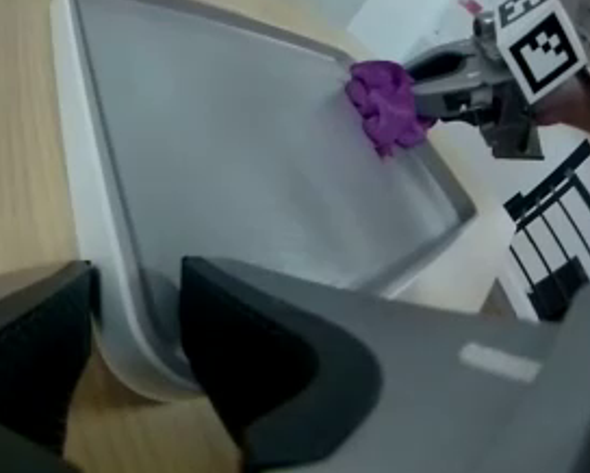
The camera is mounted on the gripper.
measured depth of point (369, 235) ... 215 millimetres
point (293, 254) range from camera ... 171 millimetres
farther object (the cloth seen at (382, 103) | point (137, 20)) ... the cloth seen at (382, 103)
distance camera to point (96, 254) ... 102 millimetres
